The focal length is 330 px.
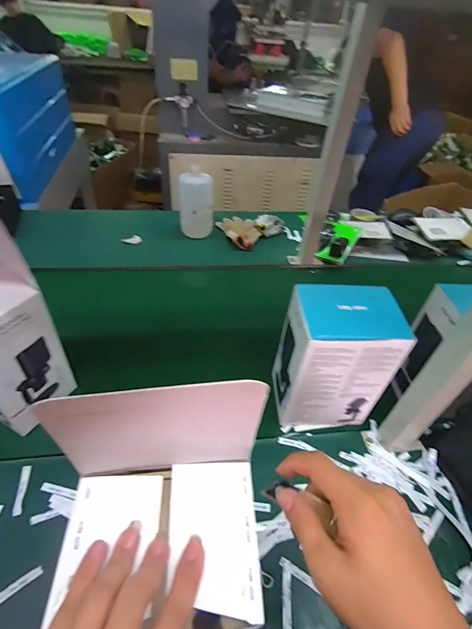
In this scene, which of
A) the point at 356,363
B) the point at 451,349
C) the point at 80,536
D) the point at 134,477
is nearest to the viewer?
the point at 80,536

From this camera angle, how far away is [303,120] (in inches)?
71.93

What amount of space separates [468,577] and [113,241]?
1.08 meters

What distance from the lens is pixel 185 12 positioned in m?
1.60

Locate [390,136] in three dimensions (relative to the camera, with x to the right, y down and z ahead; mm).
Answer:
(870, -1000, 1874)

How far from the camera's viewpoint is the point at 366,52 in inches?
24.93

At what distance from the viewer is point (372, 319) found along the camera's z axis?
47.1 centimetres

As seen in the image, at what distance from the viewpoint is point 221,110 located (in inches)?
72.41

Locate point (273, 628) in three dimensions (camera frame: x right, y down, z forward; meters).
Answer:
(0.045, 0.375, 0.398)

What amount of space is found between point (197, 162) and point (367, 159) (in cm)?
98.9

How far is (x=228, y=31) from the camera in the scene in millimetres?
1988

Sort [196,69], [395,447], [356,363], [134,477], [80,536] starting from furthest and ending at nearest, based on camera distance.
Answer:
[196,69], [395,447], [356,363], [134,477], [80,536]

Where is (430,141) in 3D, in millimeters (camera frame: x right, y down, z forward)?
(1074, -956, 1847)

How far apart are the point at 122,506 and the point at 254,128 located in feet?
6.45

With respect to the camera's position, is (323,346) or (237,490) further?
(323,346)

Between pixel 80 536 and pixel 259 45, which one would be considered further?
pixel 259 45

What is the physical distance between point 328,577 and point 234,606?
0.07 metres

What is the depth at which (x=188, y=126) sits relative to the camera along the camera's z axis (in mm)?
1899

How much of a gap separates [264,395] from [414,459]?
467 mm

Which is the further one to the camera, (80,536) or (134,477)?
(134,477)

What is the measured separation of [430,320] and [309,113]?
1.66 meters

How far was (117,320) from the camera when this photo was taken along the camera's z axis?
3.077 ft

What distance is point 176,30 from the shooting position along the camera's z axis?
5.409 feet
